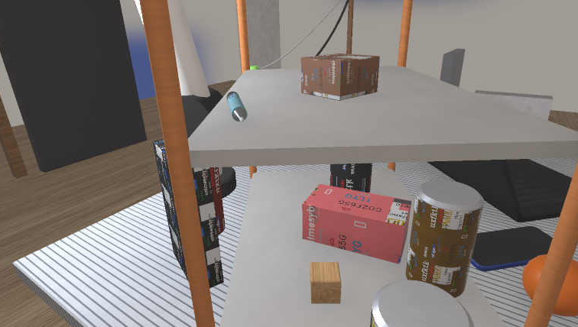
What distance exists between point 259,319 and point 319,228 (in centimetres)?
15.2

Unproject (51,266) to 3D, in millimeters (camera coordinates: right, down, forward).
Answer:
(-330, 143, 469)

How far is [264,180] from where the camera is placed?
0.672 m

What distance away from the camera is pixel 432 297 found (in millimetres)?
240

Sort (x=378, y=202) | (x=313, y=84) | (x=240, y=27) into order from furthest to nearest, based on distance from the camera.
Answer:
(x=240, y=27), (x=378, y=202), (x=313, y=84)

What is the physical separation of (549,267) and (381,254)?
0.193 m

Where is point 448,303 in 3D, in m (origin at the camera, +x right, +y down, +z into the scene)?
(0.112, 0.098, 0.234)

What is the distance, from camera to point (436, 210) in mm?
339

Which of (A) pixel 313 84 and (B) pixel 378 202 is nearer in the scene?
(A) pixel 313 84

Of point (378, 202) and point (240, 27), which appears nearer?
point (378, 202)

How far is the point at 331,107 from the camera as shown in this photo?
339mm

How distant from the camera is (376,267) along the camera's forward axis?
0.429 metres

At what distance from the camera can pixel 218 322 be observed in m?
0.374

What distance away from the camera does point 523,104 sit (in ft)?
7.674

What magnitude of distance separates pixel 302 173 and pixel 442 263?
38.1cm

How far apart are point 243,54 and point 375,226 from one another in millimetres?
389

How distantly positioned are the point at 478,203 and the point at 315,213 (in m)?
0.202

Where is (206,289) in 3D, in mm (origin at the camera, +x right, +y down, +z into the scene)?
(-67, 104, 277)

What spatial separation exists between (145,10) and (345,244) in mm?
371

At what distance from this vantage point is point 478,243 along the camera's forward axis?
1.564ft

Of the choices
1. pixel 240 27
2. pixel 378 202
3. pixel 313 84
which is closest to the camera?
pixel 313 84

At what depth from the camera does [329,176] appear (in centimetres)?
68.1
